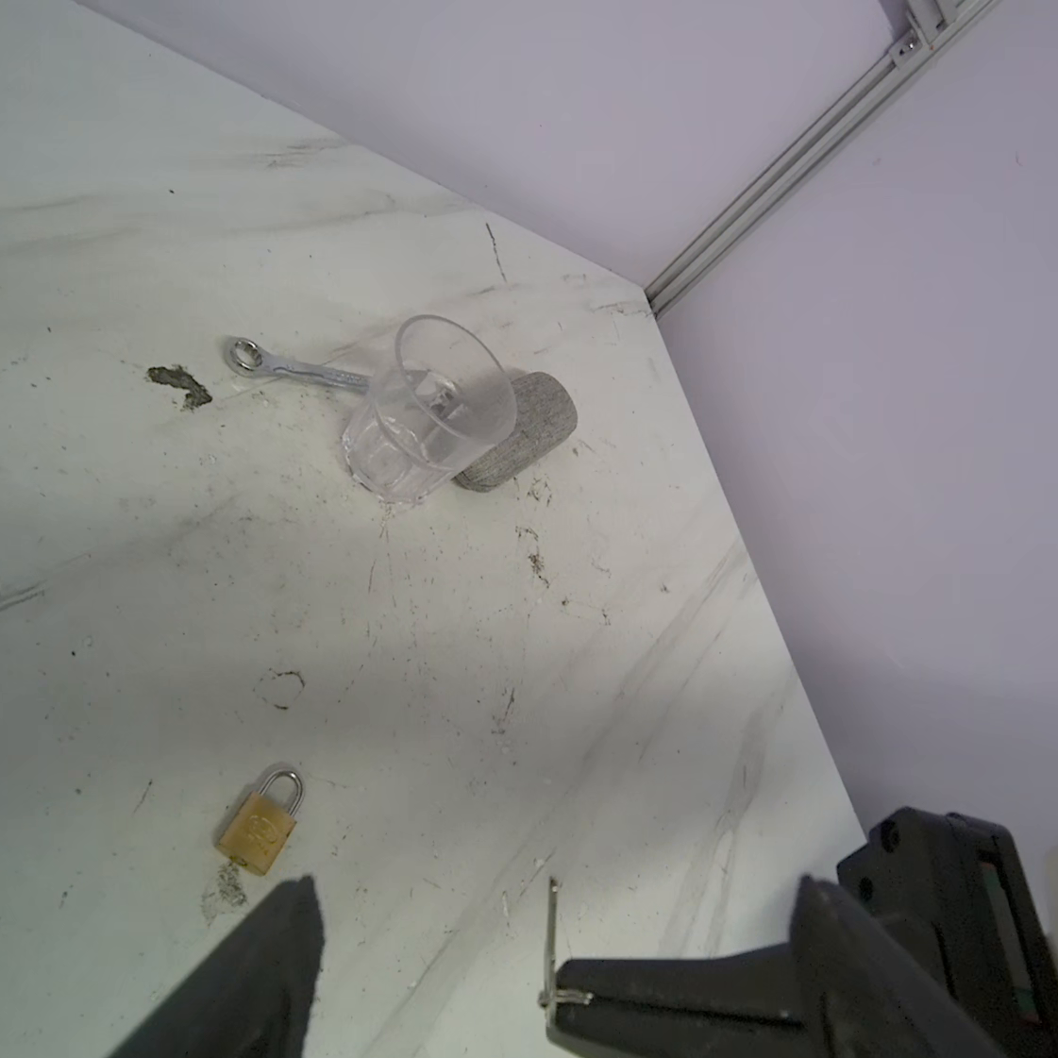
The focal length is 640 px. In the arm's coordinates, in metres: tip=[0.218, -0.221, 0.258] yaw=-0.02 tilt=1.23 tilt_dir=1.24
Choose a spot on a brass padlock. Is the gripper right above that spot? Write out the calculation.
Brass padlock: at (257, 831)
Going straight down, the gripper lands at: (140, 1019)
Offset right in the picture ~ 0.021 m
Offset up in the picture ~ 0.064 m
Picture right, in the arm's axes = (cos(yaw), sin(yaw)) = (cos(-0.02), sin(-0.02)) = (1.000, -0.020)
Picture up, in the arm's axes = (-sin(yaw), cos(yaw)) = (0.020, 1.000)
Move = offset right * picture right + offset up * picture up = 0.021 * (1.000, -0.020) + 0.064 * (0.020, 1.000) = (0.022, 0.064) m
Goal = tip + move = (0.218, -0.221) + (0.022, 0.064) = (0.240, -0.157) m
Distance to move = sqrt(0.022**2 + 0.064**2) = 0.068 m
Lined up (within 0.02 m)? 0.068 >= 0.02, so no
